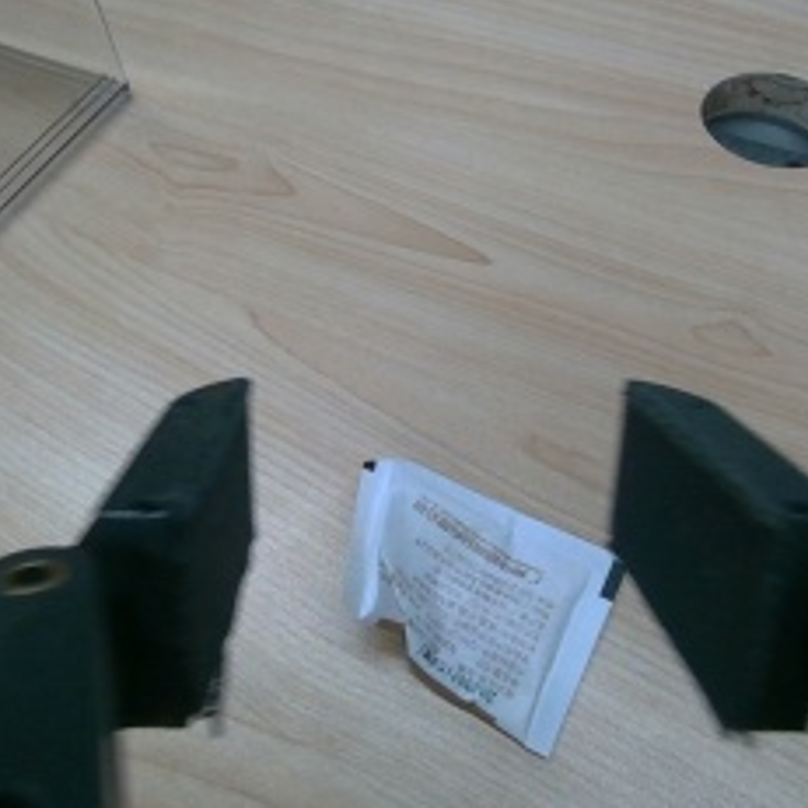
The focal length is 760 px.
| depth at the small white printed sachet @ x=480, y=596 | 0.178 metres |
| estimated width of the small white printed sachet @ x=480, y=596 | 0.058 metres |
